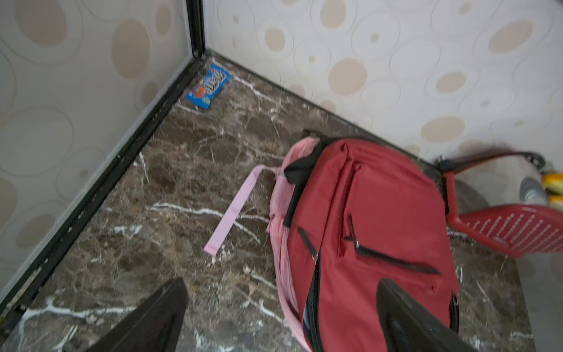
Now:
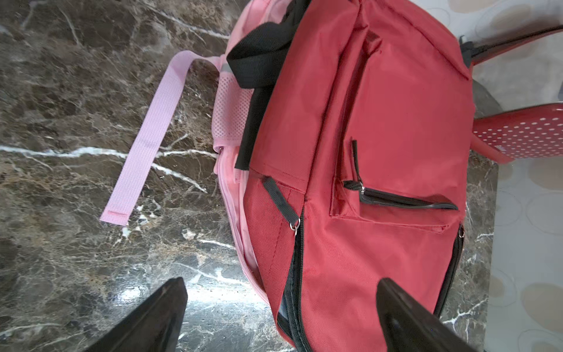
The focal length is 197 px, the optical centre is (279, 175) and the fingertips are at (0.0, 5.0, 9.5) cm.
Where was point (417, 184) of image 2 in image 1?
[402, 250]
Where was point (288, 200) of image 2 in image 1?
[311, 242]
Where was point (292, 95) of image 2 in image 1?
[314, 189]
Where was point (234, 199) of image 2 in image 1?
[278, 247]
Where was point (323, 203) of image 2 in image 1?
[333, 249]
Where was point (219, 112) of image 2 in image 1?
[275, 195]
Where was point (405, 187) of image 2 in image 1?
[393, 251]
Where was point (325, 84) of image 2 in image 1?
[331, 184]
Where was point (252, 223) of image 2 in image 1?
[291, 253]
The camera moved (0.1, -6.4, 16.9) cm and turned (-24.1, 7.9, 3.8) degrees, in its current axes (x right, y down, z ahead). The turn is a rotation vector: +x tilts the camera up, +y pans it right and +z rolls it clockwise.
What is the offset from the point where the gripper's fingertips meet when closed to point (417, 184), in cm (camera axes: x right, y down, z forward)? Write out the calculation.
In image 1: (402, 250)
Lens distortion: small
Without the rotation = (402, 250) rotated by (24.1, -7.9, -3.8) degrees = (363, 155)
Parallax in x = 363 - 417 = -54 px
Pixels from centre = 363 - 279 = 84 px
Depth = (focal length * move right - pixels from centre * move ahead) / parallax = (197 * 0.1 - 84 * 16.9) / (-54) = (19.7 - 1419.6) / (-54) = -1399.9 / (-54) = 25.9 cm
Right of the camera = (x - centre x) * depth / focal length = (417 - 279) * 25.9 / 197 = 18.1 cm
Down from the camera = (y - centre y) * depth / focal length = (184 - 175) * 25.9 / 197 = 1.2 cm
Offset = (right, down, depth) - fingertips = (18.1, 1.2, 25.9) - (0.0, 5.0, 9.5) = (18.1, -3.8, 16.4) cm
Between the fingers? no
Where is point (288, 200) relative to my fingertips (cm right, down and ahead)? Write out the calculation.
In image 1: (311, 242)
Lens distortion: small, but non-square pixels can throw off triangulation
Depth by eye ≈ 18.3 cm
Right of the camera = (x - centre x) * depth / focal length = (288 - 279) * 18.3 / 197 = 0.8 cm
Down from the camera = (y - centre y) * depth / focal length = (200 - 175) * 18.3 / 197 = 2.3 cm
Offset = (right, down, depth) - fingertips = (0.8, 2.3, 18.3) - (0.0, 5.0, 9.5) = (0.8, -2.7, 8.8) cm
Between the fingers? no
